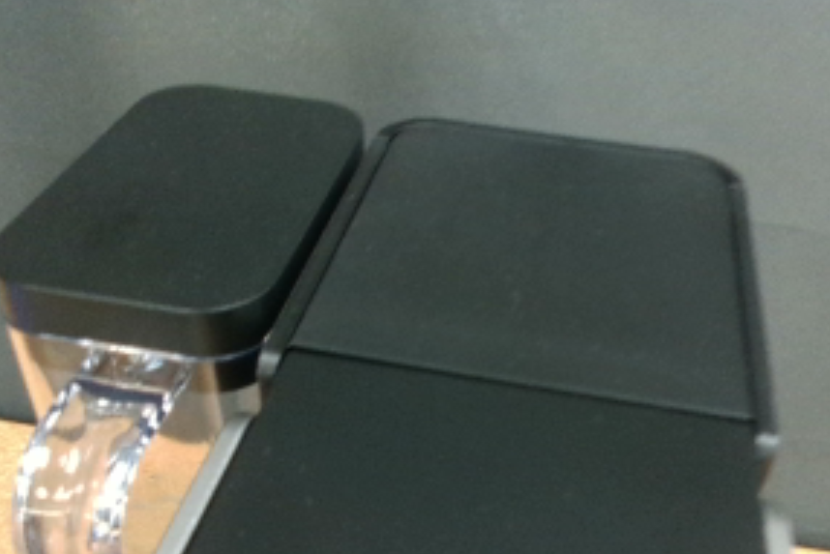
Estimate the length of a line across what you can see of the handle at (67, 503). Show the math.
Actual size ≈ 2.8 cm
Edges: (16, 490), (123, 518)
Size in pixels = √((123 − 16)² + (518 − 490)²) = 111 px
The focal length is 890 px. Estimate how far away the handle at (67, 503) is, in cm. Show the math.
Depth = focal length × actual size / size in pixels = 890 × 2.8 / 111 = 22.5 cm
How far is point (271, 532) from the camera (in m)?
0.169
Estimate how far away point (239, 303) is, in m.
0.220
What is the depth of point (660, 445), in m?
0.193
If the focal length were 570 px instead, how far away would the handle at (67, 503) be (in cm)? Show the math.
Depth = focal length × actual size / size in pixels = 570 × 2.8 / 111 = 14.4 cm
